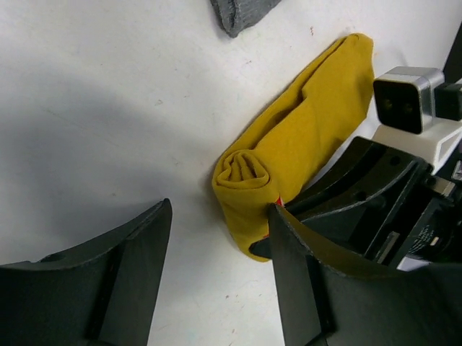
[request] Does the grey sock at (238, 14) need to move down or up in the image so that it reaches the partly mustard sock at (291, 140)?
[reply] Down
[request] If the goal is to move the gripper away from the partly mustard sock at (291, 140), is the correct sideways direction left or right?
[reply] Left
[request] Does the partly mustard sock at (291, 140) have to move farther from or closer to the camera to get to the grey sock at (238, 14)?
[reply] Closer
